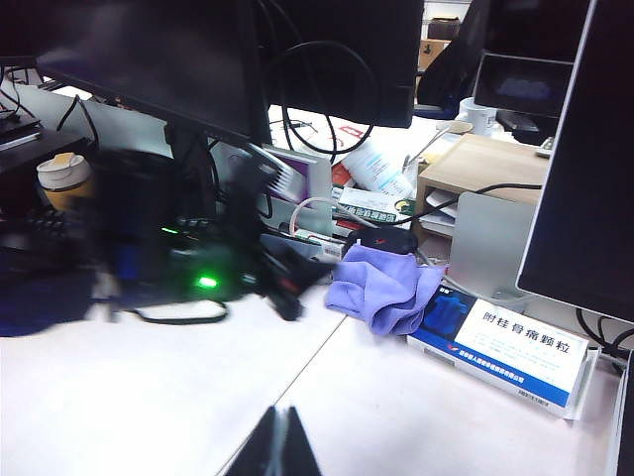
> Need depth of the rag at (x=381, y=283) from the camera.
~62.2 cm
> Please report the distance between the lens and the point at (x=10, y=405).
~52.5 cm
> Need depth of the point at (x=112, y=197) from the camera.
~29.4 cm
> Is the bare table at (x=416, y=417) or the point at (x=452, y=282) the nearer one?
The bare table at (x=416, y=417)
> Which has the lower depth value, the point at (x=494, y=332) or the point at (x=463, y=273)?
The point at (x=494, y=332)
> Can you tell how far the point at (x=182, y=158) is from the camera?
~66.3 cm
